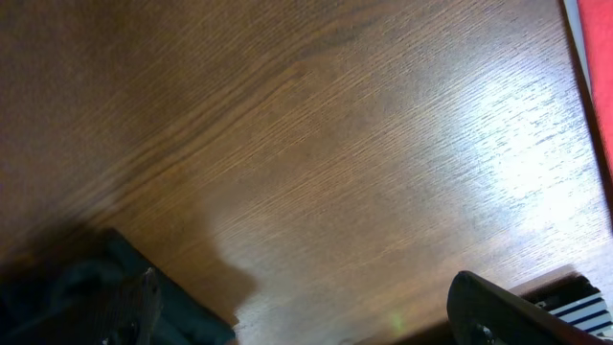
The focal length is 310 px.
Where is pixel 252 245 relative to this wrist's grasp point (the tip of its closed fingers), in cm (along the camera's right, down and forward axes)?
(-4.9, 3.6, 20.1)

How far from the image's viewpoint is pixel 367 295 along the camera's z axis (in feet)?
1.06

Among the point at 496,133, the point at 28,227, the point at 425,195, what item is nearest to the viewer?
the point at 496,133

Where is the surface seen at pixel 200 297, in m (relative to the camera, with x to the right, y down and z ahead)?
(-0.108, 0.133, 0.326)

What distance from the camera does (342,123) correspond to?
243 mm

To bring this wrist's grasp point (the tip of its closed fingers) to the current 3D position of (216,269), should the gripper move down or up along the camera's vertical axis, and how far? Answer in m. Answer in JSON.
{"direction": "down", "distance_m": 0.063}

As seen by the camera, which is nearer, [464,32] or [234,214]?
[464,32]

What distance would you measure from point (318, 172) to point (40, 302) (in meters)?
0.33

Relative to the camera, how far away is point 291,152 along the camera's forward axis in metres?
0.26

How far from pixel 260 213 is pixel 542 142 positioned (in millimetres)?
242

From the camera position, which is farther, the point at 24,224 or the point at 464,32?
the point at 24,224

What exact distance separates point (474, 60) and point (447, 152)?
0.235ft

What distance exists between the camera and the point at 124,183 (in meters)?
0.27

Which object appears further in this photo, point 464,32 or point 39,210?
point 39,210

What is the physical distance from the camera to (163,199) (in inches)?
10.83

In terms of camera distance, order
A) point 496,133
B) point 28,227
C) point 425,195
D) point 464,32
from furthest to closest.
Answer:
point 28,227 > point 425,195 > point 496,133 > point 464,32

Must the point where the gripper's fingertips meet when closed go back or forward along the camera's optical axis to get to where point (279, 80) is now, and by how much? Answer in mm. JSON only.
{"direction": "forward", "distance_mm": 135}

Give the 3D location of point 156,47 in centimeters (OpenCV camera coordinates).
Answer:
(-10.5, -8.9, 22.1)

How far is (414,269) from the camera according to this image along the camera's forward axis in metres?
0.31

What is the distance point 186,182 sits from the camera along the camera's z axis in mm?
268

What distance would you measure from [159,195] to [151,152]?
1.62 inches

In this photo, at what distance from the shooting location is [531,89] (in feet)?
0.75

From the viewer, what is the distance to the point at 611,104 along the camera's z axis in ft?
0.73

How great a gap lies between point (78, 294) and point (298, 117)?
26.4 centimetres

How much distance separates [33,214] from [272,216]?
0.22 meters

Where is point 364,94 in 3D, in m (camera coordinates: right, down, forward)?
(0.046, -0.058, 0.233)

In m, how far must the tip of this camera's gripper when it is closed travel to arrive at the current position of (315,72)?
0.17
